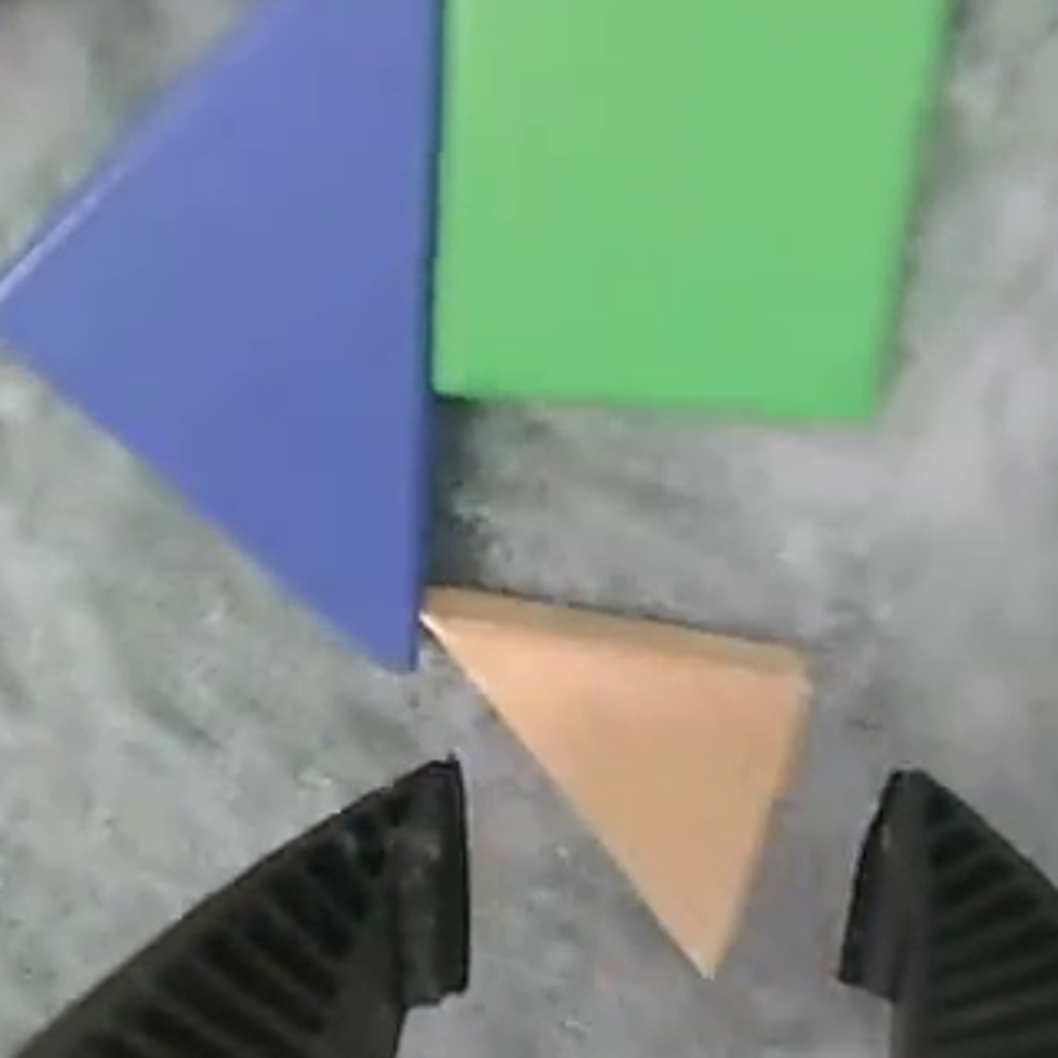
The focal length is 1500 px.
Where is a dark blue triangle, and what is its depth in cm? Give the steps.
Pixel: (269, 315)
Edges: (26, 249), (432, 262)
Apparent span = √((432 - 26)² + (262 - 249)²) = 406 px
Physical span ≈ 3.0 cm
Distance = focal length × physical span / apparent span = 1500 × 3.0 / 406 = 11.1 cm
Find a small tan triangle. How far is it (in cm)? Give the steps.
Pixel: (643, 735)
Edges: (559, 792), (748, 642)
Apparent span = √((748 - 559)² + (792 - 642)²) = 241 px
Physical span ≈ 2.2 cm
Distance = focal length × physical span / apparent span = 1500 × 2.2 / 241 = 13.7 cm
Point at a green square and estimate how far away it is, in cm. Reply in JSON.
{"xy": [686, 163], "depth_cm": 11.1}
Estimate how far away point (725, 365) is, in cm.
11.8
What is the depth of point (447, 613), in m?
0.129
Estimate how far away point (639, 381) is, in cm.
11.8
